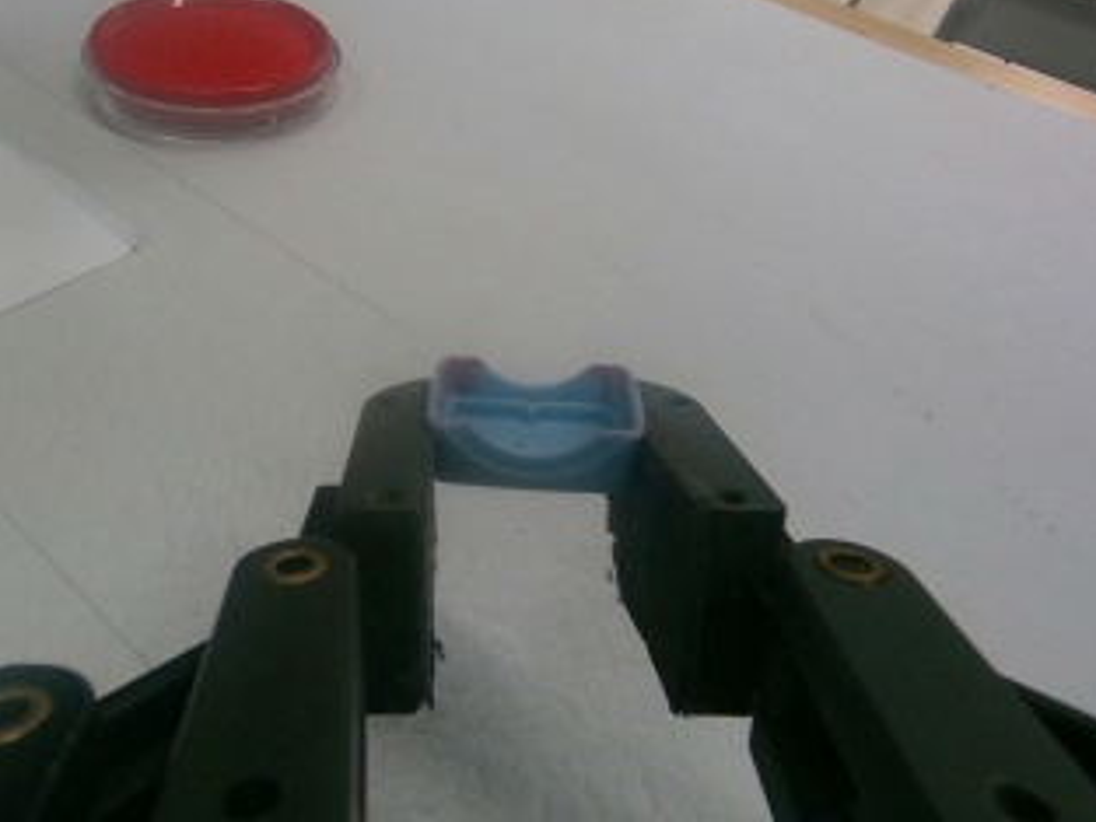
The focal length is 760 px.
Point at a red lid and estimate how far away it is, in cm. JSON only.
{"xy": [208, 47], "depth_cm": 24.1}
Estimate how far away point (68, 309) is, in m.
0.18
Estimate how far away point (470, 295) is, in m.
0.20
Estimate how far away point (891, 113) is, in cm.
30.3
